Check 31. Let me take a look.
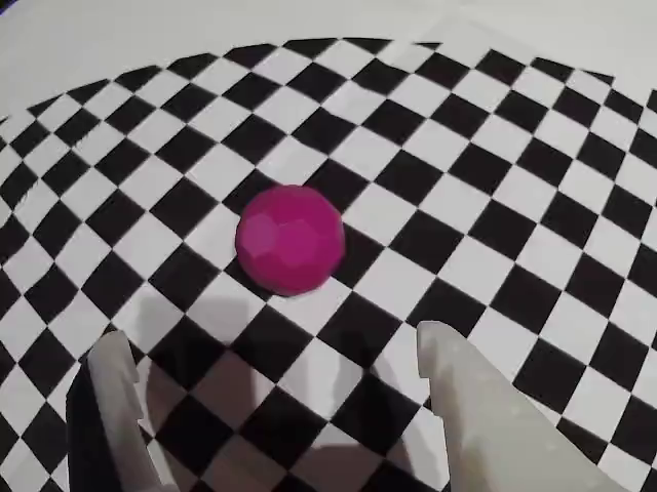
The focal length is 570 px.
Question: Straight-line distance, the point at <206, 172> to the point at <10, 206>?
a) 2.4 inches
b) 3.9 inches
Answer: b

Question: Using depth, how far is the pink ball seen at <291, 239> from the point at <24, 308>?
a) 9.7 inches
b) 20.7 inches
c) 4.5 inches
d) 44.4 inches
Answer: c

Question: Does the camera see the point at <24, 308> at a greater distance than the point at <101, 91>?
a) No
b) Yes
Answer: a

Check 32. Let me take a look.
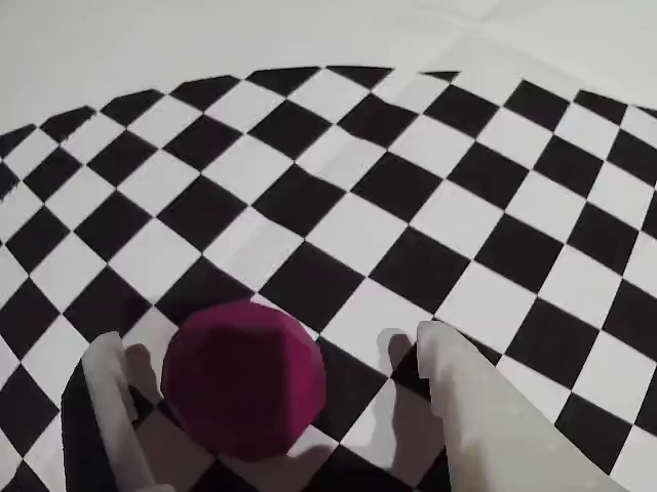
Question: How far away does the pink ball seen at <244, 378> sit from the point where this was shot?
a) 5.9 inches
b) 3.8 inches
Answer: b

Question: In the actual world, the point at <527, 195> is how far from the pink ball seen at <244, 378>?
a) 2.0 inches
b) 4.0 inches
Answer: b

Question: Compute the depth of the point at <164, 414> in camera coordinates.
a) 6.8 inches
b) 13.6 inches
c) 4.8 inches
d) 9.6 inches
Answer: c

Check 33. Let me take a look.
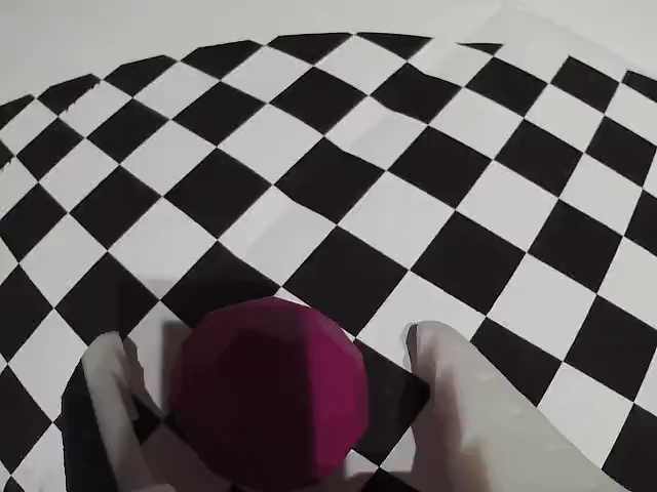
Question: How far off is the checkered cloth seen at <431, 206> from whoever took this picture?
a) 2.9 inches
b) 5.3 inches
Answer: b

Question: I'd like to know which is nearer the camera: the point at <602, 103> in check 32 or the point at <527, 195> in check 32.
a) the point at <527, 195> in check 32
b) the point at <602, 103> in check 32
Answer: a

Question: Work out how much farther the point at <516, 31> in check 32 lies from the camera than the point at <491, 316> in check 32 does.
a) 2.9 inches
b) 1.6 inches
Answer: a

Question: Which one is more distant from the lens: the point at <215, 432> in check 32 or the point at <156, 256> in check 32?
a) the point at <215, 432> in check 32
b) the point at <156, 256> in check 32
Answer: b

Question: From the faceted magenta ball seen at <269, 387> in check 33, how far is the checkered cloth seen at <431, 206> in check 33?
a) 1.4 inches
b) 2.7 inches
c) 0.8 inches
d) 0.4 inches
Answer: b

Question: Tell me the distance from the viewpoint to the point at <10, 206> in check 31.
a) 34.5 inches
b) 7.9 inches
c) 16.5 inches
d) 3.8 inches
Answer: b

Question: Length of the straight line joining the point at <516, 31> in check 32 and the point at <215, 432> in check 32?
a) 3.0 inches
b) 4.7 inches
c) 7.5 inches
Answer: c

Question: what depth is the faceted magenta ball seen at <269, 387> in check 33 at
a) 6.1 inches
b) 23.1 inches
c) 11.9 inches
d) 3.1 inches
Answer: d

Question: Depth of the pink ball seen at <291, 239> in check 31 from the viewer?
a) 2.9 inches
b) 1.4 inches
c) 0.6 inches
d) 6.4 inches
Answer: d

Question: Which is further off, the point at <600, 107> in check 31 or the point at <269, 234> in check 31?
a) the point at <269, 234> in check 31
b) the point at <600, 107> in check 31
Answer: b

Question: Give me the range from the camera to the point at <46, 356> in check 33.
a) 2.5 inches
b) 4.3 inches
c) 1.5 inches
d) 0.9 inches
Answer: b

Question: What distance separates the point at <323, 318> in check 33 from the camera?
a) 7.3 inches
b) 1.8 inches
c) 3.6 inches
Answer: c

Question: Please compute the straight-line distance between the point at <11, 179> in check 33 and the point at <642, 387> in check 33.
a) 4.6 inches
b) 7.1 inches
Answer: b

